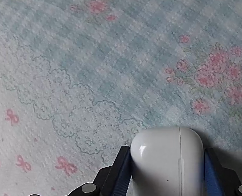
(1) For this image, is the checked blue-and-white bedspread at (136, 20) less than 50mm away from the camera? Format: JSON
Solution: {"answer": false}
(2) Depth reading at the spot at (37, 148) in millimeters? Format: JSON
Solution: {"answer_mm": 126}
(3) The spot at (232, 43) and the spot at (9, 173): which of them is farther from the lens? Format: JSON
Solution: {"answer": "spot at (9, 173)"}
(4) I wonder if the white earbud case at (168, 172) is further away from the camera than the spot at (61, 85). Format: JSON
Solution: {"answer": false}
